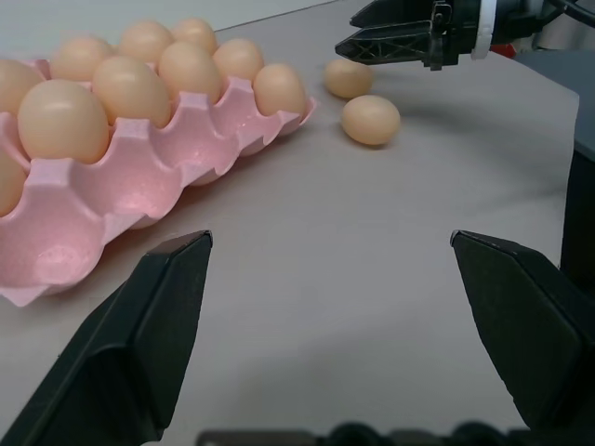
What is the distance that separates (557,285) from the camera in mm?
67

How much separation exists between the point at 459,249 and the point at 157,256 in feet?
0.25

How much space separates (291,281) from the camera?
0.639 ft

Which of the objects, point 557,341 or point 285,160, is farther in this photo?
point 285,160

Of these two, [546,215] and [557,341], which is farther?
[546,215]

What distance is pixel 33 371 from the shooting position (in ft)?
0.45

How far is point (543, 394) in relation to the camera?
0.216ft

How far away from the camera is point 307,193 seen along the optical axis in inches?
9.72

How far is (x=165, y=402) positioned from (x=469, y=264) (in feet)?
0.26

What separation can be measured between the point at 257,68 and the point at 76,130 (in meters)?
0.14

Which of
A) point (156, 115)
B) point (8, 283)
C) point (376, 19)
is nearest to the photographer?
point (8, 283)

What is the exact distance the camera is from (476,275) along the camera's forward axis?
3.58 inches

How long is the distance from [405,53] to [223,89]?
145 millimetres

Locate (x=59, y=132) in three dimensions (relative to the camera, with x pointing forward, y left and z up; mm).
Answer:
(172, 113, 44)

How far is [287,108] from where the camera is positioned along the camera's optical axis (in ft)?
0.84

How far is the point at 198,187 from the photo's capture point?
22.7 cm

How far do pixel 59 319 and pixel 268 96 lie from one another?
0.18 meters

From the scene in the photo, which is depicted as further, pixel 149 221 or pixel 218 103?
pixel 218 103

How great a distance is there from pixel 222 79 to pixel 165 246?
20.5 cm

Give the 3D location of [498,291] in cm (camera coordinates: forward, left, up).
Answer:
(8.0, -4.4, -1.5)

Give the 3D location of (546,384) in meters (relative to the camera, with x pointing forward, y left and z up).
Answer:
(0.065, -0.045, -0.029)

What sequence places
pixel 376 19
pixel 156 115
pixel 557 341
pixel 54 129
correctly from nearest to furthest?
pixel 557 341 < pixel 54 129 < pixel 156 115 < pixel 376 19

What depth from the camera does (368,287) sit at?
0.668 ft
